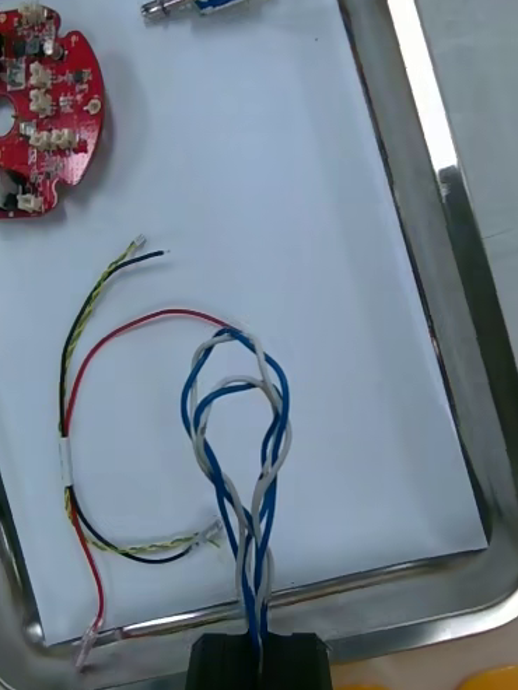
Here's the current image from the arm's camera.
The spot at [437, 111] — depth?
Roughly 8.4 inches from the viewpoint.
Please compute the straight-line distance between the spot at [490, 97] and the spot at [437, 111].
roughly 1.7 inches
what is distance of the spot at [17, 149] to the camera
That's 9.7 inches.
